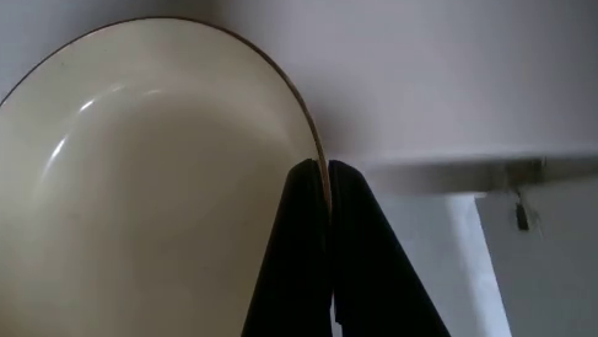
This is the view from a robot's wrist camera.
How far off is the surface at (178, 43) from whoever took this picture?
roughly 15.3 centimeters
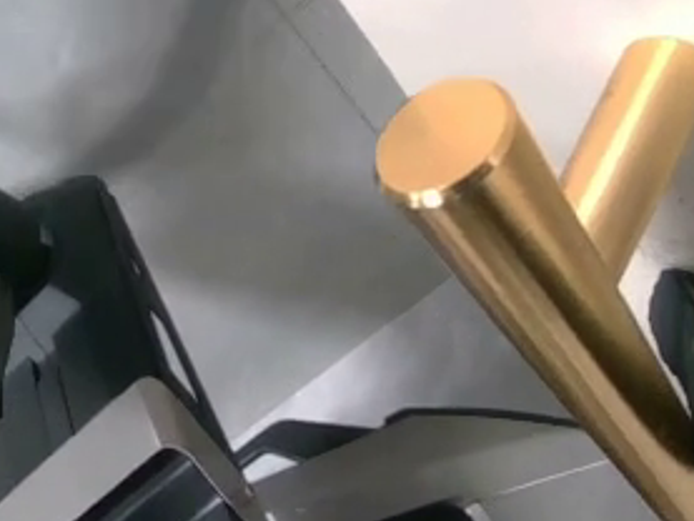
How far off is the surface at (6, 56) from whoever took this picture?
roughly 63.7 centimeters
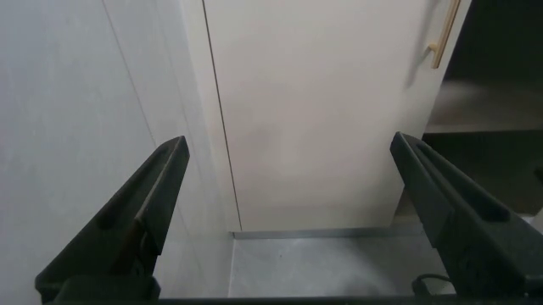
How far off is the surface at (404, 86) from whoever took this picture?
roughly 60.5 centimeters
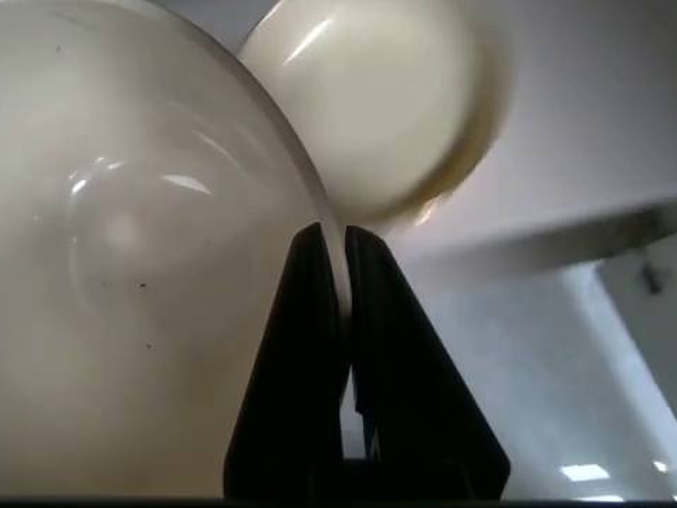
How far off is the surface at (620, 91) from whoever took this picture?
roughly 24.3 centimeters
